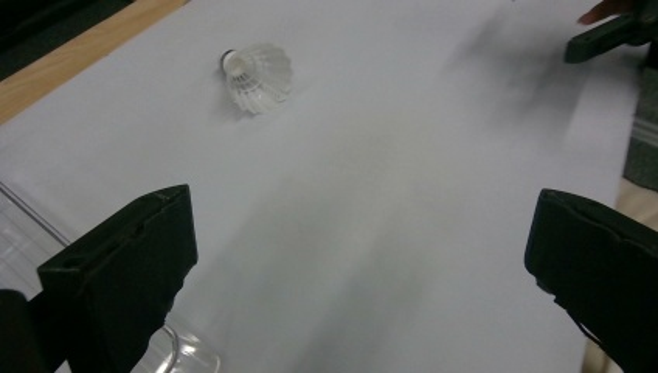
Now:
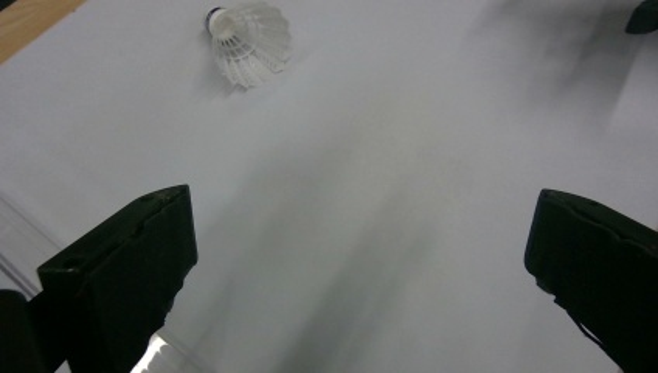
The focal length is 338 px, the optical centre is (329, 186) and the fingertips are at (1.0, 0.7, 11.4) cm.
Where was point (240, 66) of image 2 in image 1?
[248, 97]
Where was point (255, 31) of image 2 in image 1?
[262, 69]
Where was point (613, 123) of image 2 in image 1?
[568, 141]
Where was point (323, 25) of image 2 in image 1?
[320, 64]
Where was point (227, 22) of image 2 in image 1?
[238, 62]
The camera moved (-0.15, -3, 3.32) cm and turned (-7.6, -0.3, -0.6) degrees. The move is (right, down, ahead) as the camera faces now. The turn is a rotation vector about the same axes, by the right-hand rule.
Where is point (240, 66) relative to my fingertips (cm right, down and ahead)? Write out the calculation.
In image 1: (248, 97)
Lens distortion: small
With the camera's turn undone = (248, 97) rotated by (7.6, 0.3, 0.6) degrees = (247, 46)
Shift in y = 46 - 66 = -20 px
Pixels from centre = 46 - 186 = -140 px
Depth = (focal length × move down - pixels from centre × move ahead) / shift = (338 × (-3) - (-140) × 3.32) / (-20) = (-1014 - (-464.8)) / (-20) = -549.2 / (-20) = 27.5 cm
Right of the camera = (x - centre x) × depth / focal length = (240 - 329) × 27.5 / 338 = -7.2 cm
Down from the camera = (y - centre y) × depth / focal length = (66 - 186) × 27.5 / 338 = -9.8 cm
From the fingertips = (right, down, depth) - fingertips = (-7.2, -9.8, 27.5) - (1.0, 0.7, 11.4) = (-8.2, -10.5, 16.1) cm
Between the fingers? no
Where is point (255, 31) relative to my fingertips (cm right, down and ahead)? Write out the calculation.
In image 1: (262, 69)
Lens distortion: small
With the camera's turn undone = (262, 69) rotated by (7.6, 0.3, 0.6) degrees = (262, 15)
Shift in y = 15 - 31 = -16 px
Pixels from centre = 15 - 186 = -171 px
Depth = (focal length × move down - pixels from centre × move ahead) / shift = (338 × (-3) - (-171) × 3.32) / (-16) = (-1014 - (-567.72)) / (-16) = -446.28 / (-16) = 27.9 cm
Right of the camera = (x - centre x) × depth / focal length = (255 - 329) × 27.9 / 338 = -6.1 cm
Down from the camera = (y - centre y) × depth / focal length = (31 - 186) × 27.9 / 338 = -12.8 cm
From the fingertips = (right, down, depth) - fingertips = (-6.1, -12.8, 27.9) - (1.0, 0.7, 11.4) = (-7.1, -13.5, 16.5) cm
Between the fingers? no
